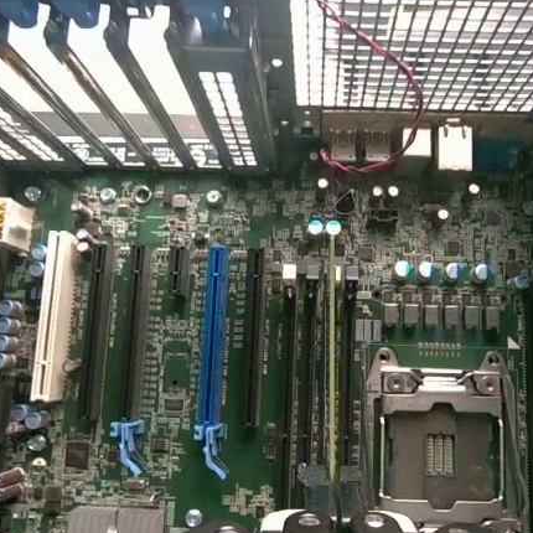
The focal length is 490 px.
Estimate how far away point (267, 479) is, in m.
0.244
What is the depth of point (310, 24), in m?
0.176
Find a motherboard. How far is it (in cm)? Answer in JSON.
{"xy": [218, 334], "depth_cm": 24.8}
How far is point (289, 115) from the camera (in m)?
0.242
